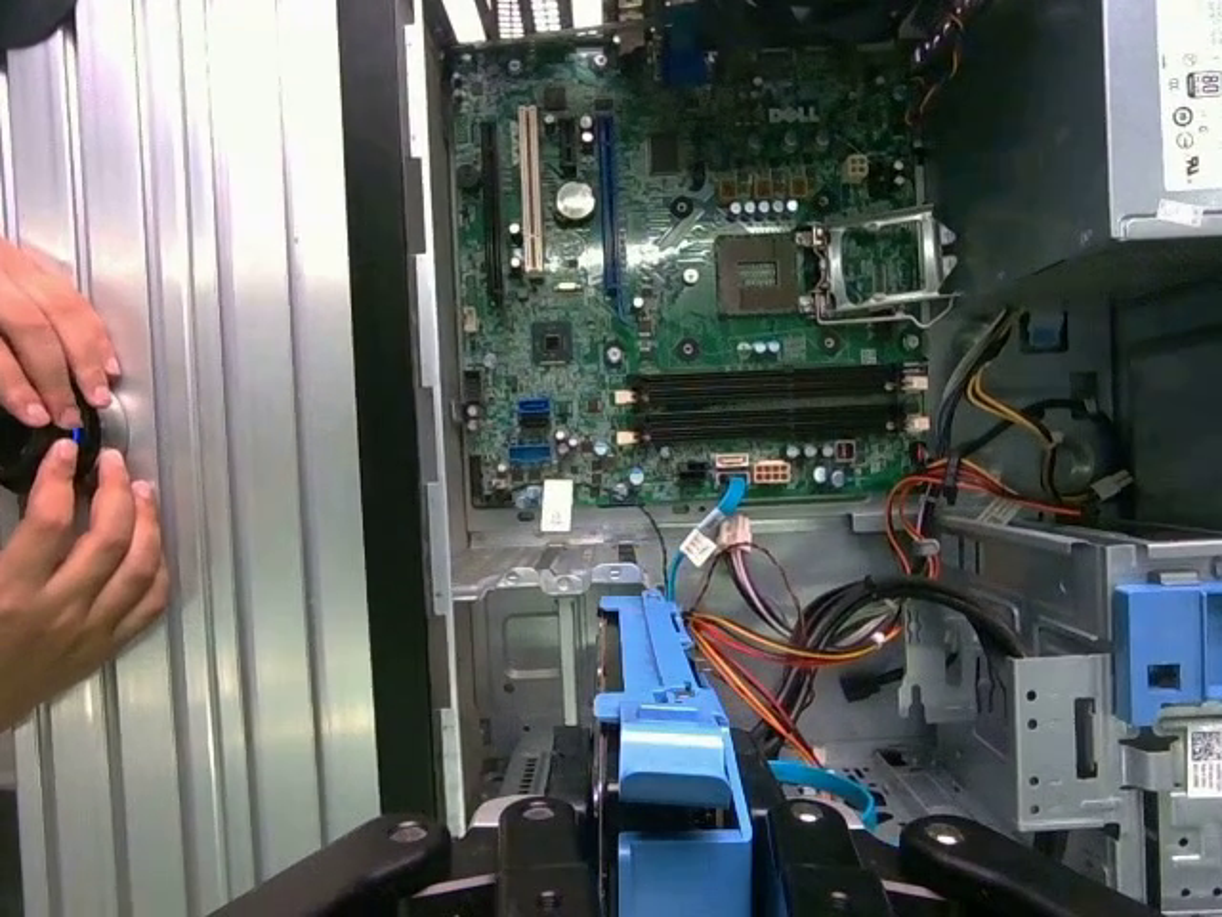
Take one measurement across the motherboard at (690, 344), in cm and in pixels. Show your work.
True span ≈ 22.8 cm
Edges: (683, 62), (694, 499)
Apparent span = √((694 − 683)² + (499 − 62)²) = 437 px
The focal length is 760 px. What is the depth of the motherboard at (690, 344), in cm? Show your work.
Depth = focal length × true span / apparent span = 760 × 22.8 / 437 = 39.7 cm
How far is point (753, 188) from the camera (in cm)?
39.6
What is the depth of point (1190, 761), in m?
0.255
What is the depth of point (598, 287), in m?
0.399
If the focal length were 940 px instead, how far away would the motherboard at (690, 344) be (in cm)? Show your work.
Depth = focal length × true span / apparent span = 940 × 22.8 / 437 = 49.0 cm
